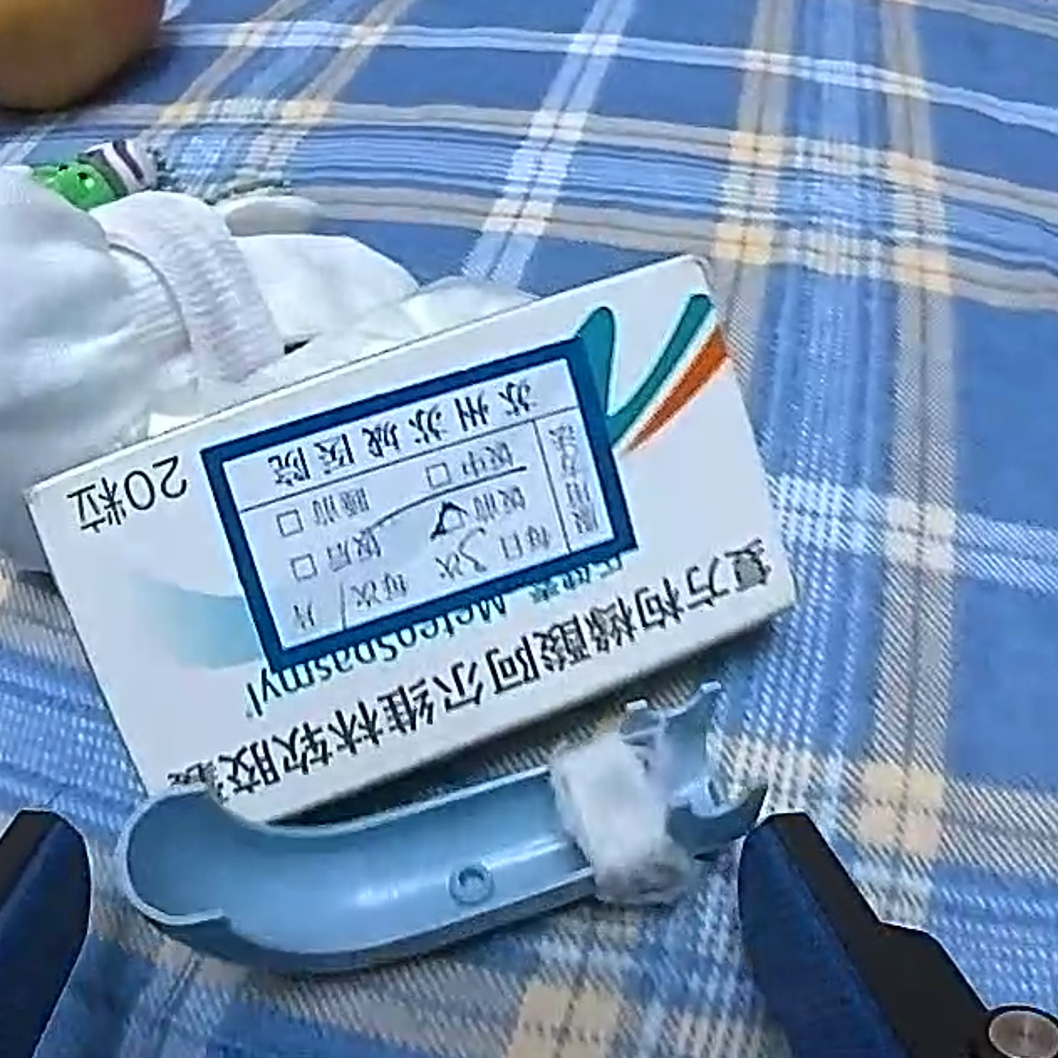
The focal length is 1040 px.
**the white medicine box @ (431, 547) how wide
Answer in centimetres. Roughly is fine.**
about 5 centimetres

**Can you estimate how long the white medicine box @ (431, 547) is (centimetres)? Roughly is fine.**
about 9 centimetres

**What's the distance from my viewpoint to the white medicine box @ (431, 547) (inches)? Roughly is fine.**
about 5 inches

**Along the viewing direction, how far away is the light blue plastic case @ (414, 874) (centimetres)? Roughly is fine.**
about 12 centimetres

